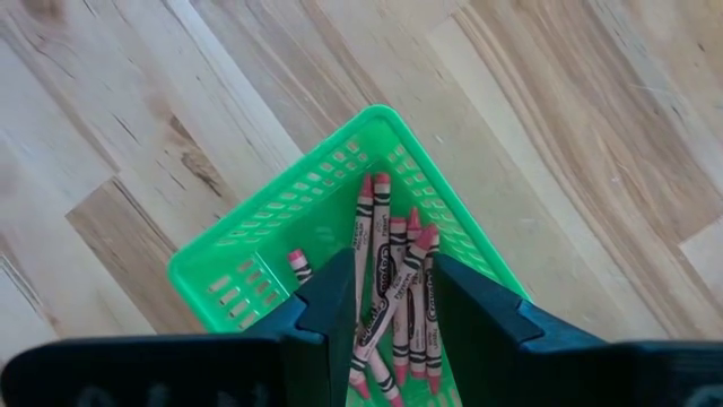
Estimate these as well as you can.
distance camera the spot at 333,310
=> about 7.0cm
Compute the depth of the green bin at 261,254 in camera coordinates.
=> about 20.1cm
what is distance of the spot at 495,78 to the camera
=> about 19.1cm
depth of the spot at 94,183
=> about 20.6cm
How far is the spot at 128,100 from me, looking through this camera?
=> about 20.1cm
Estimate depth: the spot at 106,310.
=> about 21.3cm
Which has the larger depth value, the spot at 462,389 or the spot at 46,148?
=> the spot at 46,148
